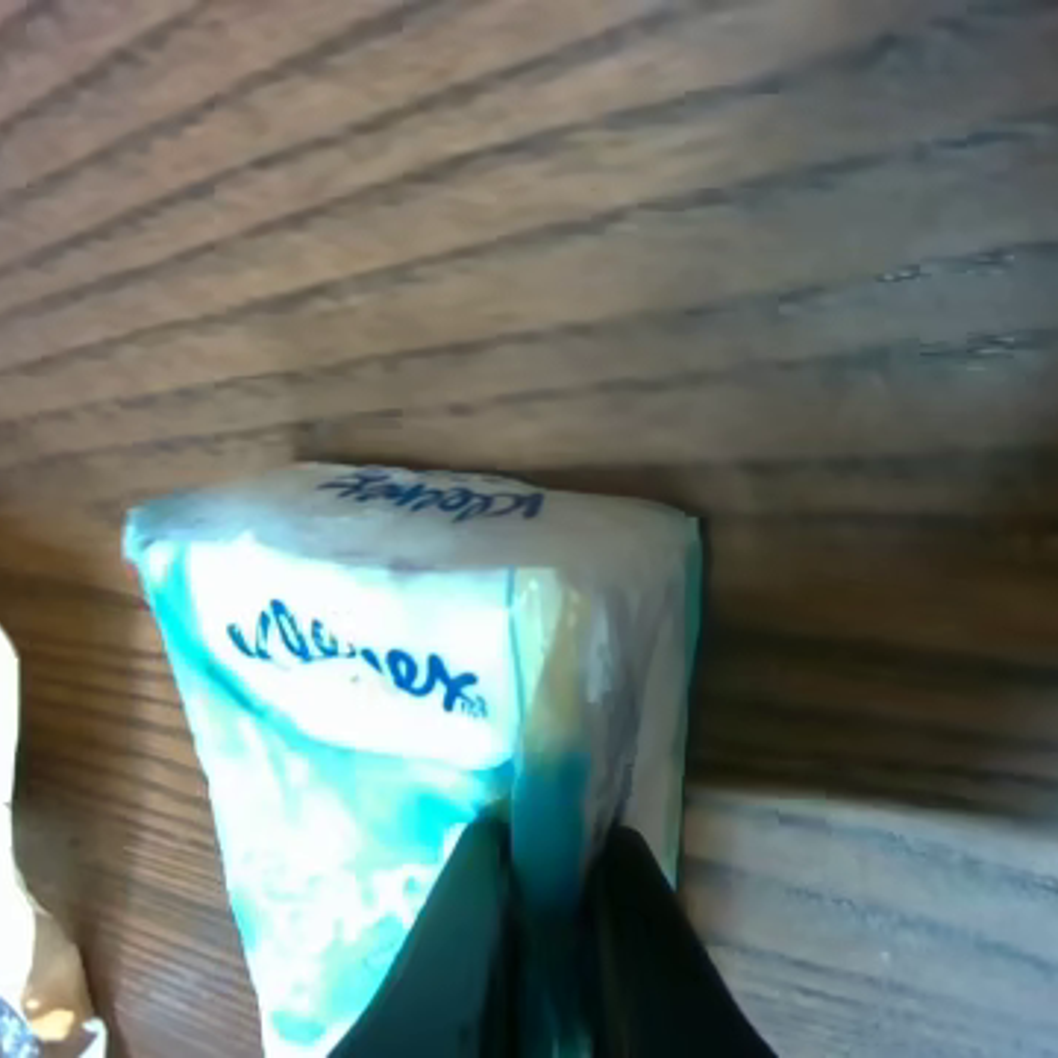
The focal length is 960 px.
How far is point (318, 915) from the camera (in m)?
0.102
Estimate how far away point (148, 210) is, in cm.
10.9
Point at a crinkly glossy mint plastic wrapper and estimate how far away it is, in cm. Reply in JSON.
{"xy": [430, 621], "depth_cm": 7.7}
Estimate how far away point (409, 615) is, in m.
0.078
